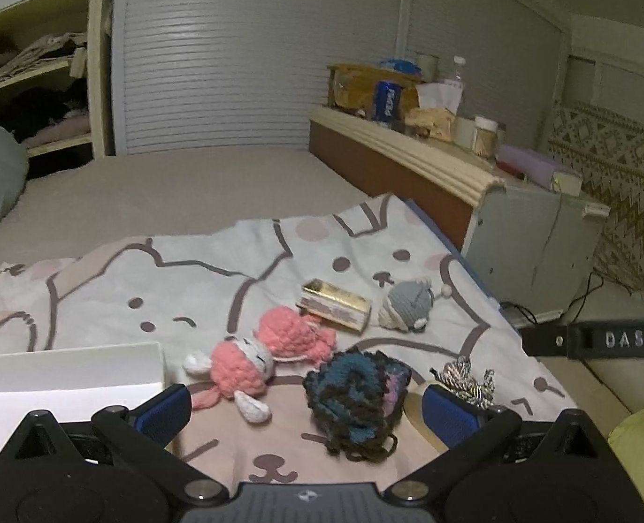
Quick one: depth of the white box seen at (x=44, y=376), in m? Roughly is fine. Tell me briefly. About 0.24 metres from the camera.
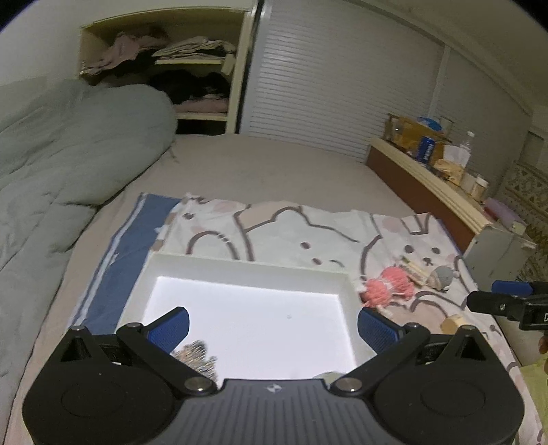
Quick one: depth of the grey duvet seen at (x=64, y=164), in m? Roughly is fine. Tell me briefly. About 0.41 metres from the camera.
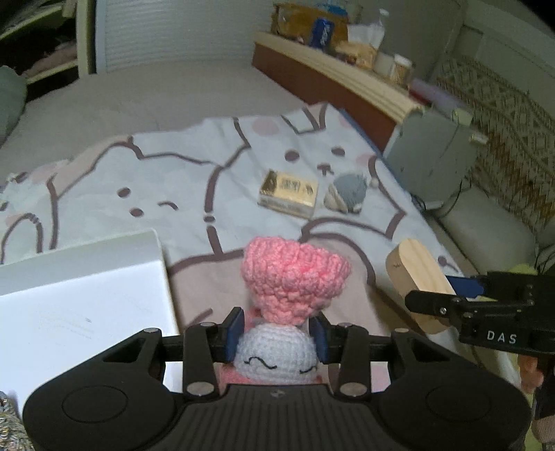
Quick one: depth of the grey crochet toy seen at (x=347, y=193), in m? Roughly is fine. Tell me briefly. About 0.33 metres from the camera.
